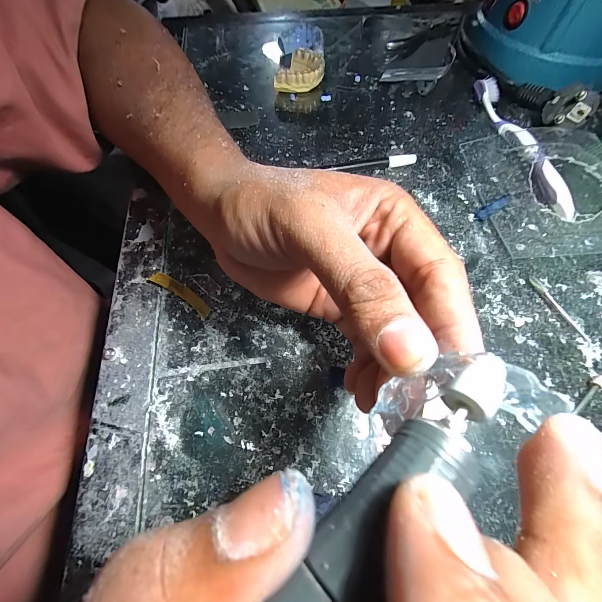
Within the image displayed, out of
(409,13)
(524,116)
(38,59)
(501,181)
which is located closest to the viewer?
(38,59)

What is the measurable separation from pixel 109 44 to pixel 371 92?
24.0 cm

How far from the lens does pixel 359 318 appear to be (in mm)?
90

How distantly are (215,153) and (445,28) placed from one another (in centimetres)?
41.5

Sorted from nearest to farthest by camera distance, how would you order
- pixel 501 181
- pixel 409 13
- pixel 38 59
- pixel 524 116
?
pixel 38 59, pixel 501 181, pixel 524 116, pixel 409 13

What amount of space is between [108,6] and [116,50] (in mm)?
42

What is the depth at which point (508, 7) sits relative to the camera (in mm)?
280

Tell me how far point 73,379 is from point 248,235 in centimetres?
20.8

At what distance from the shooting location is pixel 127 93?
7.20 inches

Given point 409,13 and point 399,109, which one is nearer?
point 399,109

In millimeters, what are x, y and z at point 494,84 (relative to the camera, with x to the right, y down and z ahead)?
(195, -219, 287)

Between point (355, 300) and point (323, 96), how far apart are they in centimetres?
29.5

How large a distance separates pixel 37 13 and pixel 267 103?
0.18m

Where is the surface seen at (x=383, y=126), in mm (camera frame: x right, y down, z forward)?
(81, -171, 279)

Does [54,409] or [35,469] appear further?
[54,409]

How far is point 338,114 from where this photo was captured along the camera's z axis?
294 millimetres

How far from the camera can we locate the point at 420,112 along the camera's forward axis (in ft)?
0.95

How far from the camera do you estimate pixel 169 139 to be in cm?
15.8

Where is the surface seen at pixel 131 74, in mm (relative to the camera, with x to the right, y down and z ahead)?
(-108, -144, 181)

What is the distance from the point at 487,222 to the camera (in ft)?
0.74

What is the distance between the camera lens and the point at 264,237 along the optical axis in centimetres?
11.0

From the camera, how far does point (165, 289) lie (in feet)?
0.65
